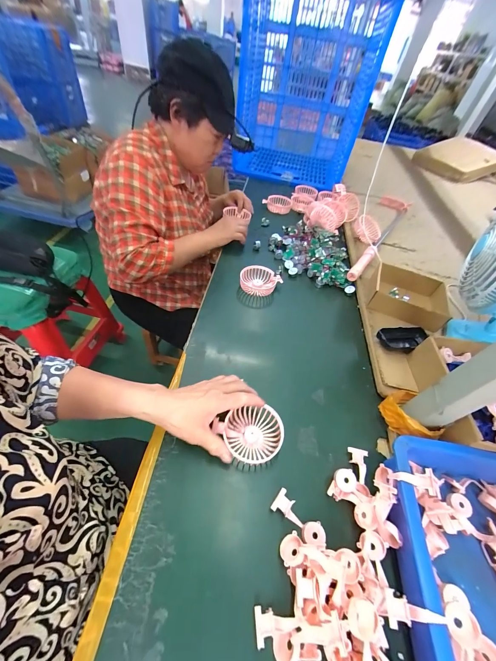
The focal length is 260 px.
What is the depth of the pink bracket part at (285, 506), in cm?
33.5
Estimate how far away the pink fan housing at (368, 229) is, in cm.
79.7
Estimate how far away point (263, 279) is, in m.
0.619
